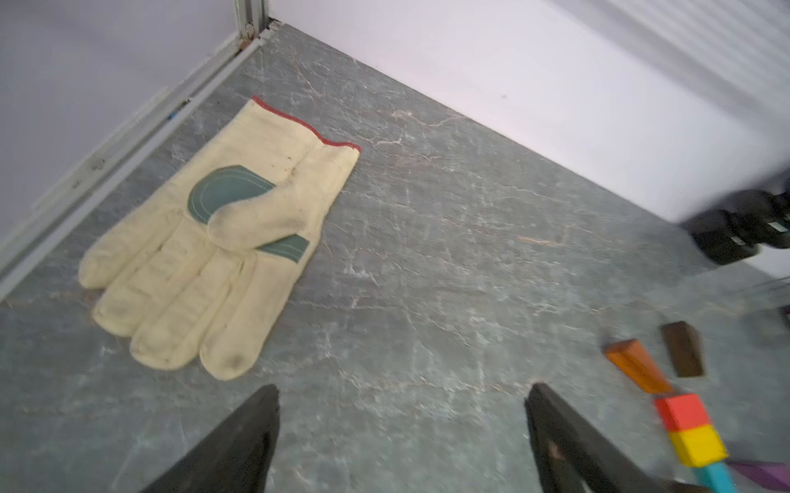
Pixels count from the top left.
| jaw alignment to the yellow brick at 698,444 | right by 0.321m; down by 0.227m |
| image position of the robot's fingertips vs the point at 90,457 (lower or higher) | higher |
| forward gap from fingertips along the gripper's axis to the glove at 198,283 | 0.112m |
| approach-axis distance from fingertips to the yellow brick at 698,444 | 0.111m |
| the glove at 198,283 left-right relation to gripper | left |
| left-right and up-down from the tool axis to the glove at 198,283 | left by 0.151m; down by 0.032m |
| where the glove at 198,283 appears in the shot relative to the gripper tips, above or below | above |
